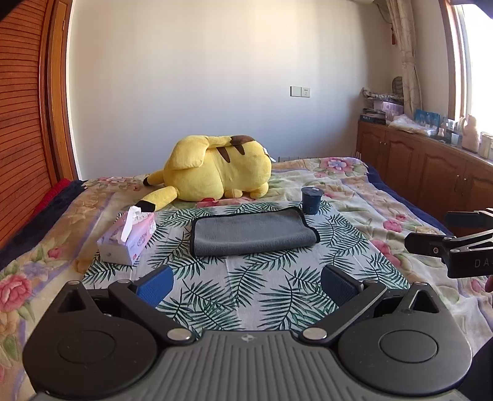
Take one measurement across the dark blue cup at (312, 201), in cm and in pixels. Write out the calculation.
Actual size ≈ 8.0 cm
Edges: (312, 187), (312, 214)
Size in pixels = 214 − 187 = 27 px
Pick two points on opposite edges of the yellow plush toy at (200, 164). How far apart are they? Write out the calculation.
Actual size ≈ 21.3 cm
Edges: (197, 135), (205, 198)
Size in pixels = √((205 − 197)² + (198 − 135)²) = 64 px
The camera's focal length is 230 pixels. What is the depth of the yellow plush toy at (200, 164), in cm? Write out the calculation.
Distance from the camera = focal length × actual size ÷ size in pixels = 230 × 21.3 ÷ 64 = 76.5 cm
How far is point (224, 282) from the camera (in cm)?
40.3
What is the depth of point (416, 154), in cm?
116.2
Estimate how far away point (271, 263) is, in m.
0.455
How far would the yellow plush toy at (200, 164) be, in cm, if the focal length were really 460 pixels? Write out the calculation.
Distance from the camera = focal length × actual size ÷ size in pixels = 460 × 21.3 ÷ 64 = 153.1 cm
